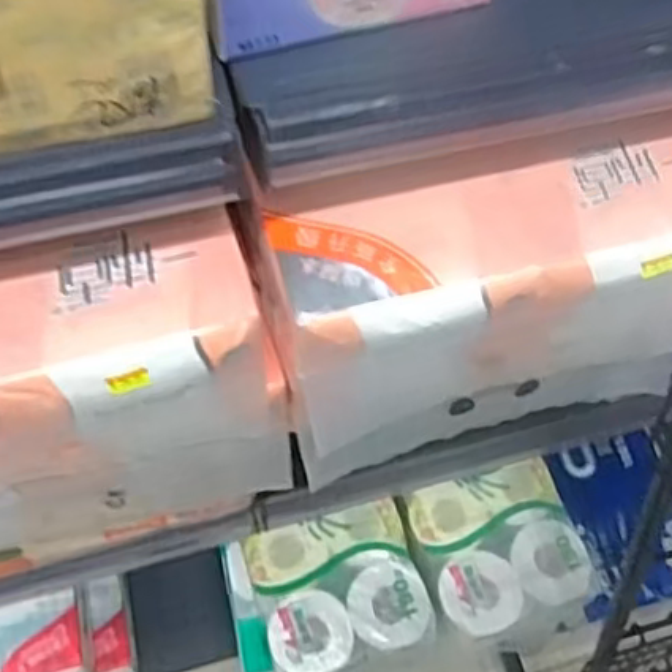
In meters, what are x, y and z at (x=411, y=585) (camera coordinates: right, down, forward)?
(0.092, 0.302, 1.111)

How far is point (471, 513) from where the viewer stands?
3.778 ft

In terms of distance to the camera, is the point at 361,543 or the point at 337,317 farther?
the point at 361,543

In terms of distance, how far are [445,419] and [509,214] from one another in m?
0.169

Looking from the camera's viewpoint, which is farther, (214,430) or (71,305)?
(214,430)

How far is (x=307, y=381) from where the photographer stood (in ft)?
1.659

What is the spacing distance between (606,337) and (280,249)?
0.713 feet

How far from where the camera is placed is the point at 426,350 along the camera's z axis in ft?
1.701

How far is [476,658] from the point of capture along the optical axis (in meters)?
1.473

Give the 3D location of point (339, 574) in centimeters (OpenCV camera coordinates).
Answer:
(0.4, 28.9, 111.3)

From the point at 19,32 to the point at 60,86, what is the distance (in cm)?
3.4

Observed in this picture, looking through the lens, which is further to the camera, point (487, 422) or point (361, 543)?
point (361, 543)

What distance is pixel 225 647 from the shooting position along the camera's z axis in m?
1.309

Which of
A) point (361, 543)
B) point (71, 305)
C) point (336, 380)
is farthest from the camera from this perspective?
point (361, 543)

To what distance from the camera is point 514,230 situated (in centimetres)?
50.9

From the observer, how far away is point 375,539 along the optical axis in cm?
112.7

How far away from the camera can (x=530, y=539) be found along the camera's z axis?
114.4 cm

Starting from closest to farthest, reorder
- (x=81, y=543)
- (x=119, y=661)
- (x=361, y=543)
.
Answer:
1. (x=81, y=543)
2. (x=361, y=543)
3. (x=119, y=661)

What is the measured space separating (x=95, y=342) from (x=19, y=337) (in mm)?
38

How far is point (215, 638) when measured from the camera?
4.294 ft

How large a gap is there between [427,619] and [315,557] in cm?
15.2

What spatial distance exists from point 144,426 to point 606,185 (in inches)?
11.93

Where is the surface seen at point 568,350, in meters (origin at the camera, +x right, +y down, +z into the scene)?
(0.146, 0.008, 0.563)
